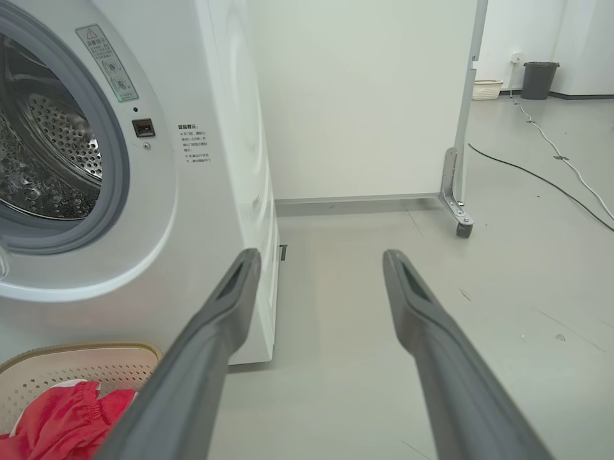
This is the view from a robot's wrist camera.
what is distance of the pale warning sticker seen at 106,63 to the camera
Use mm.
336 millimeters
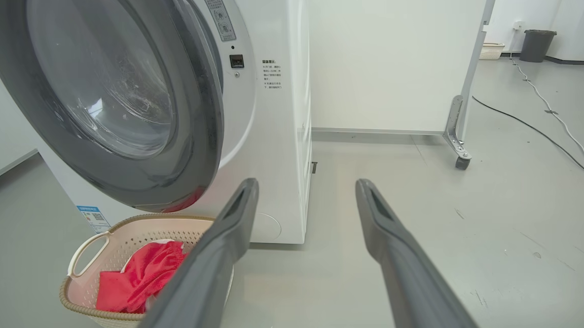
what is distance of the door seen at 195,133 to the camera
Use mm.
325 millimeters
